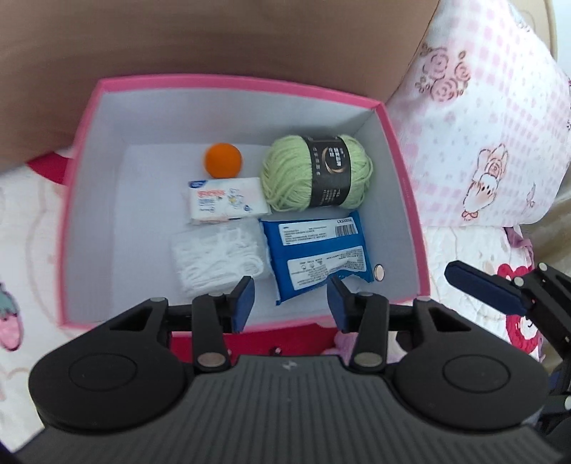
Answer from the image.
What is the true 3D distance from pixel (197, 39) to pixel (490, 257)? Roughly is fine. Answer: 0.54 metres
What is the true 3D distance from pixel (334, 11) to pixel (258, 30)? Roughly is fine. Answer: 0.07 metres
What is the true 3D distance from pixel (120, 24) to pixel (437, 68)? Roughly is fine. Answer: 0.34 metres
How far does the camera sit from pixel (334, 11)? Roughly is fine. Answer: 0.18 metres
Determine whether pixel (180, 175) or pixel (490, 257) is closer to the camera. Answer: pixel (180, 175)
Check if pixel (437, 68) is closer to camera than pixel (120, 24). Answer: no
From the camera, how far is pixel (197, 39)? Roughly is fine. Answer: 0.18 metres
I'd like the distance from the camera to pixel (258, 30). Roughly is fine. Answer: 0.19 metres
